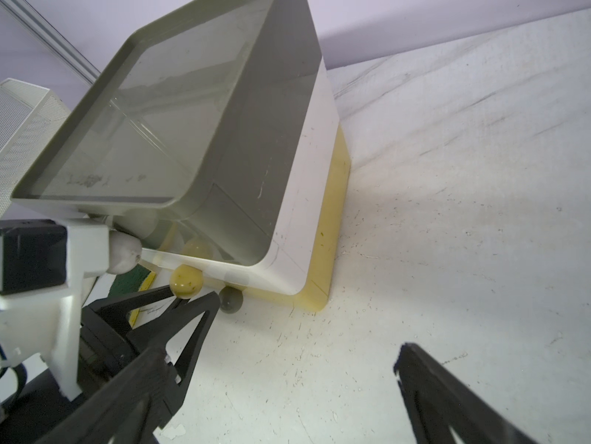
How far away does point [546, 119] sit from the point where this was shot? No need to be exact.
I'd say 28 cm.
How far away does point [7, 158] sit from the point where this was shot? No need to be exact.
I'd say 40 cm.
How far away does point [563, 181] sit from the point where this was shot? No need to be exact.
I'd say 25 cm.
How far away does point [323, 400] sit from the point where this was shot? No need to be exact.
I'd say 24 cm.
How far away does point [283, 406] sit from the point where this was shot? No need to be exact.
I'd say 25 cm.
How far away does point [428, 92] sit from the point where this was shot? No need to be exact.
I'd say 35 cm.
